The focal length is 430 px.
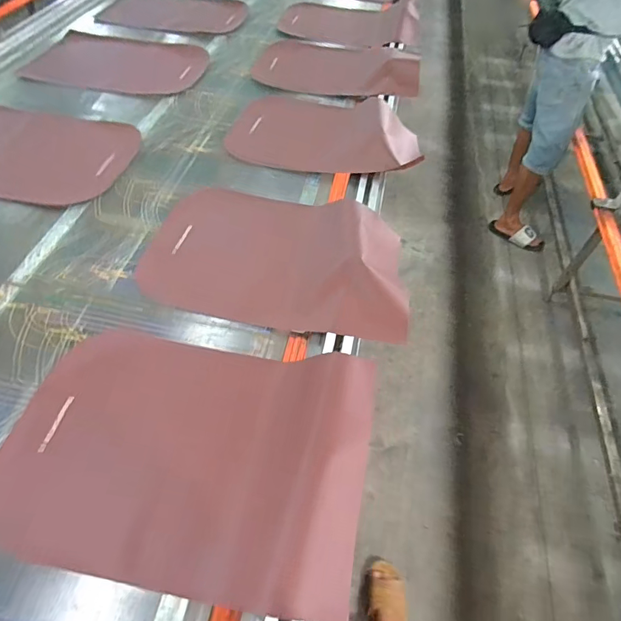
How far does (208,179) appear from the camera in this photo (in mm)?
1131

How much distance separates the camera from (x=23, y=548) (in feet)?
1.960

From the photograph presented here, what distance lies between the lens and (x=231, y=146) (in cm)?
122.8

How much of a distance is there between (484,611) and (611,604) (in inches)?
14.87

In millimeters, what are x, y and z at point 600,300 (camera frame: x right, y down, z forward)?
(1130, -37, 1657)

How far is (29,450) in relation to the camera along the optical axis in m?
0.683

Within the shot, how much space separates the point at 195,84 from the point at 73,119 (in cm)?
37.9

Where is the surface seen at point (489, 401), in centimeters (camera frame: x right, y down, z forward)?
(64.4, 32.8, 152.8)

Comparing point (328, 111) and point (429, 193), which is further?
point (429, 193)

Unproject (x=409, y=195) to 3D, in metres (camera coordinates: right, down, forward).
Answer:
(0.542, -0.629, 2.326)

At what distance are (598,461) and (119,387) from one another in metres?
1.455

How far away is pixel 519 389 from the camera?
5.281 ft

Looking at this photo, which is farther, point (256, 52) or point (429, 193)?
point (429, 193)

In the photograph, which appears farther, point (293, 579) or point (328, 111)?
point (328, 111)

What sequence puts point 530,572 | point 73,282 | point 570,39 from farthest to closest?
1. point 570,39
2. point 530,572
3. point 73,282

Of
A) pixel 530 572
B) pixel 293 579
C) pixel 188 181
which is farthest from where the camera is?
pixel 530 572

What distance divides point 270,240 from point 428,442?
93.6cm

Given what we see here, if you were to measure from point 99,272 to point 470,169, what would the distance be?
2414 mm

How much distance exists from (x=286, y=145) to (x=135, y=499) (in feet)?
3.286

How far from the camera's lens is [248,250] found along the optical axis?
97.7 cm

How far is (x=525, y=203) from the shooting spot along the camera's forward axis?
79.33 inches

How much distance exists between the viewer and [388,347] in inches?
64.53

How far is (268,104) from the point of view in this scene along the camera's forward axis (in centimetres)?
136.1
